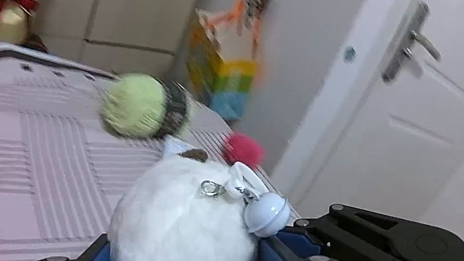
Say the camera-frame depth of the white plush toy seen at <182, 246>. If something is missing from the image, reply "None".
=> Seen from the camera, the white plush toy seen at <182, 246> lies at a depth of 138 mm.
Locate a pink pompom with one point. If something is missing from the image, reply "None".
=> <244, 149>
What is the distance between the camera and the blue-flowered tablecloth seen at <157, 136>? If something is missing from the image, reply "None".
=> None
